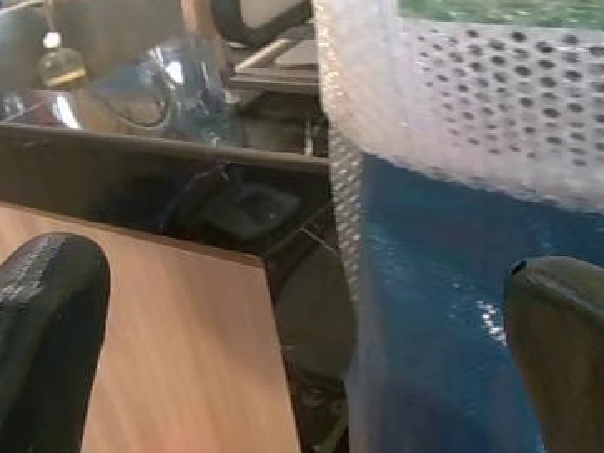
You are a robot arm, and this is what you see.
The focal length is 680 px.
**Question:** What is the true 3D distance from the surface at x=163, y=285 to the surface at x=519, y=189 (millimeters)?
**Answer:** 397mm

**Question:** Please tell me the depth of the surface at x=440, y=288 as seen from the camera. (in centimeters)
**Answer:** 30.5cm

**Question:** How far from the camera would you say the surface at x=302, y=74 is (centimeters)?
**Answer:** 53.8cm

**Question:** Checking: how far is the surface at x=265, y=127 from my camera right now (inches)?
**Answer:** 20.0in

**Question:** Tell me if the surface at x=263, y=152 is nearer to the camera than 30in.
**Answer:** yes

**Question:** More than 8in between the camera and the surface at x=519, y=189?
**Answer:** yes

